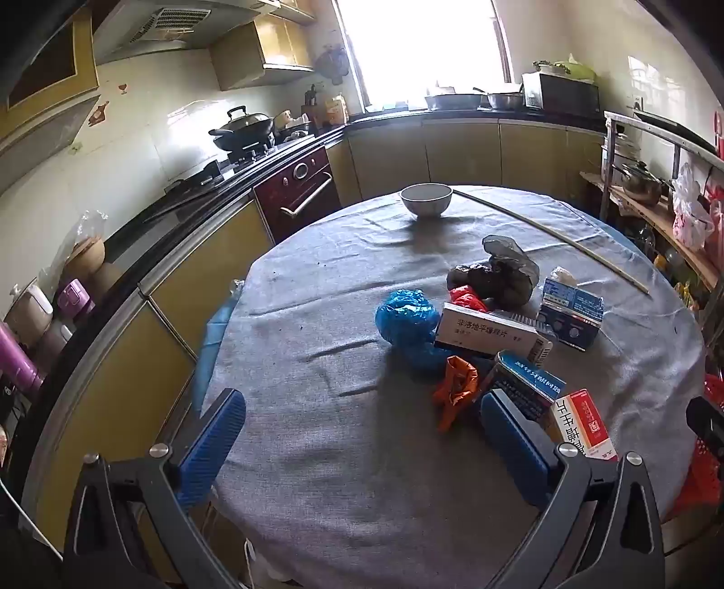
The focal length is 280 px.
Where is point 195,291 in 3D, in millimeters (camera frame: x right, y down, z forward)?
(-357, -43, 521)

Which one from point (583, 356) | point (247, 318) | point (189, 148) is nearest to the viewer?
point (583, 356)

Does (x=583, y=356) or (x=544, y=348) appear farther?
(x=583, y=356)

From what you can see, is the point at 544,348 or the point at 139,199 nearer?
the point at 544,348

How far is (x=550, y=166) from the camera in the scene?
1132mm

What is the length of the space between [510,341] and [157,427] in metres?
0.599

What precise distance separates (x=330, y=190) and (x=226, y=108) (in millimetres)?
873

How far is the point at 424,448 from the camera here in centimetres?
23.7

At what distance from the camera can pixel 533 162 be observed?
3.792ft

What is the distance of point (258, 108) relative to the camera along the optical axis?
4.559 feet

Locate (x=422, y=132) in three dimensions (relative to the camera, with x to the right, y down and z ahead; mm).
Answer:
(332, -960, 1250)

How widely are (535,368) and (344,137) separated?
1.508 meters

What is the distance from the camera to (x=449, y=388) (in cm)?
23.7

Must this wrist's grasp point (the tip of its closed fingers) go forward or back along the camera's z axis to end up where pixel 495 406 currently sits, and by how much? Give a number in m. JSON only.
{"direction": "back", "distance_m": 0.036}

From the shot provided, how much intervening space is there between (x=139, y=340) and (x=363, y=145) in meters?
1.459

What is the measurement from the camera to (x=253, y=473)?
245 mm

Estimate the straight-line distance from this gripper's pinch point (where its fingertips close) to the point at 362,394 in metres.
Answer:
0.177

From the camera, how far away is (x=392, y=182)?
4.874 ft

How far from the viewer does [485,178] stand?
4.323 ft

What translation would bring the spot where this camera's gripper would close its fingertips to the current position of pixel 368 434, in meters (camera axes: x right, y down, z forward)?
(0.007, 0.089, 0.131)

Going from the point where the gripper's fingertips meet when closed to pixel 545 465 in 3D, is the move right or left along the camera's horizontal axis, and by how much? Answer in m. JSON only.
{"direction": "right", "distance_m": 0.054}

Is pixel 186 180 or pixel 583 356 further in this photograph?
pixel 186 180

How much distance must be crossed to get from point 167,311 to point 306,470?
417mm

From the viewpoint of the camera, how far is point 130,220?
0.744m

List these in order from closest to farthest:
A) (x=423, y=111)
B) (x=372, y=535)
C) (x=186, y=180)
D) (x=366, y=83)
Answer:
(x=372, y=535), (x=186, y=180), (x=423, y=111), (x=366, y=83)

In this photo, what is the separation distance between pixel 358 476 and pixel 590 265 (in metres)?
0.483

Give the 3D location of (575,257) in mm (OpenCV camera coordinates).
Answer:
(381, -96, 380)
